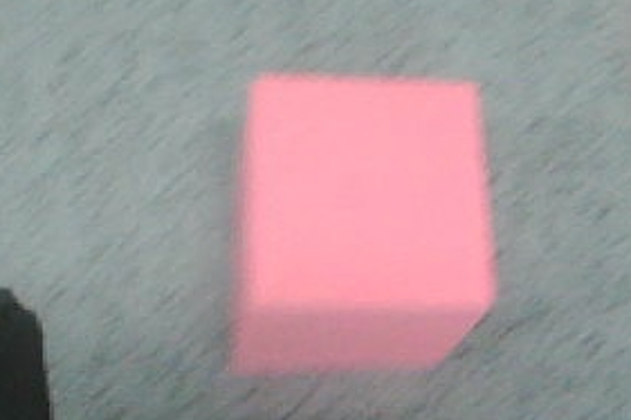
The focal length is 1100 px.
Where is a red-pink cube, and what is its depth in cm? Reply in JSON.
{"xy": [364, 221], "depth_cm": 27.0}
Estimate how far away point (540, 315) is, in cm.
33.4
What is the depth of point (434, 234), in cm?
27.2
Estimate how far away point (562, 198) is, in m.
0.35
